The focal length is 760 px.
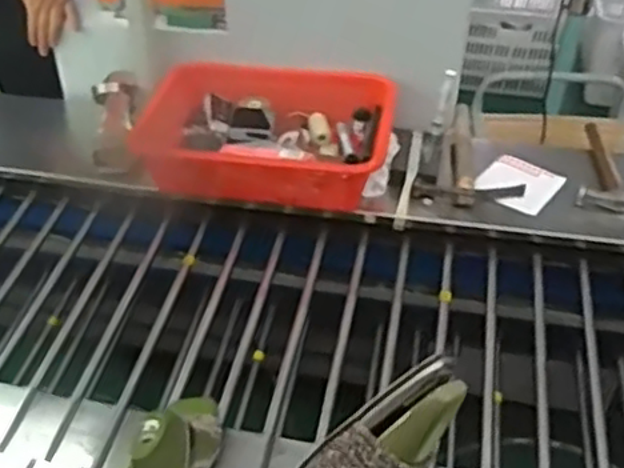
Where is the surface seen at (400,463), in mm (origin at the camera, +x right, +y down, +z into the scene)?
(40, 105, 351)

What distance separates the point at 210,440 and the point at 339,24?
2.574 feet

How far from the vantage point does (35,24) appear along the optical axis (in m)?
1.43

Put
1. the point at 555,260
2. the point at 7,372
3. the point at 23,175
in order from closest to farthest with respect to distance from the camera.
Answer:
the point at 7,372 < the point at 555,260 < the point at 23,175

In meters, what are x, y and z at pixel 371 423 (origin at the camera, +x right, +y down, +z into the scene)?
(0.027, 0.088, 0.353)

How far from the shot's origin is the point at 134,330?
1.25 m

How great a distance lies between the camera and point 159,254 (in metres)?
1.25

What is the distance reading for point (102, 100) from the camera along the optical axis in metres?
1.42

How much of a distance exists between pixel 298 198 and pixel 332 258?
0.12 m

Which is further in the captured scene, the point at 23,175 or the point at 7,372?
the point at 23,175

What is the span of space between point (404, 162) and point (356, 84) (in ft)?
0.56

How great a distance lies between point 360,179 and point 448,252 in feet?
0.58

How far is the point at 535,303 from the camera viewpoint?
1161mm

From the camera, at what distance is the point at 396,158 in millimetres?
1295

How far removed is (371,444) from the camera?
1.155ft

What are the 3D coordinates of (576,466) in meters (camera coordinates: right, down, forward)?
(0.410, 0.365, 1.230)

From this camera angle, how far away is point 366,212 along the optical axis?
123.0 centimetres

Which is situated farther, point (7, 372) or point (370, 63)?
point (370, 63)

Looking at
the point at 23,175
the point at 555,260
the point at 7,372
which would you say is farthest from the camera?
the point at 23,175

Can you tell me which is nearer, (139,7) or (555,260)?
(555,260)

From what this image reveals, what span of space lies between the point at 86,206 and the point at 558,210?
788 millimetres

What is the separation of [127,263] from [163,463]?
0.54 metres

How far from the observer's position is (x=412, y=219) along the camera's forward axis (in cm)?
122.2
